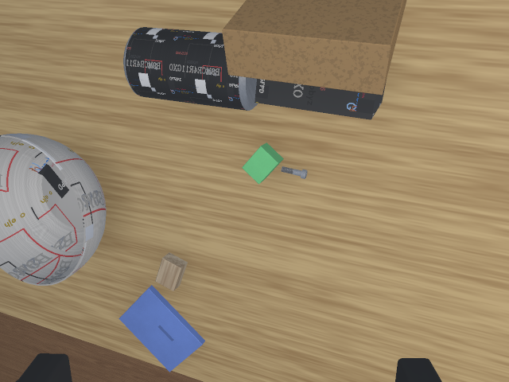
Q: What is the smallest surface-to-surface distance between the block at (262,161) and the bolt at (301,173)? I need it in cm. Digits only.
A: 0.4
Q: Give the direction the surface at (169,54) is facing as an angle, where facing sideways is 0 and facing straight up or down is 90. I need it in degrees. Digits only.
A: 70
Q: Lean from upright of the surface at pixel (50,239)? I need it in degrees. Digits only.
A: 43
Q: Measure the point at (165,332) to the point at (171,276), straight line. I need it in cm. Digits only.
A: 9.5
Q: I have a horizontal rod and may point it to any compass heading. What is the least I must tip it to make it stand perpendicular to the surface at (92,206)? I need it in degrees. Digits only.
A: 7
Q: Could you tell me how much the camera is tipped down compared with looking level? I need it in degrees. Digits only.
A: 64
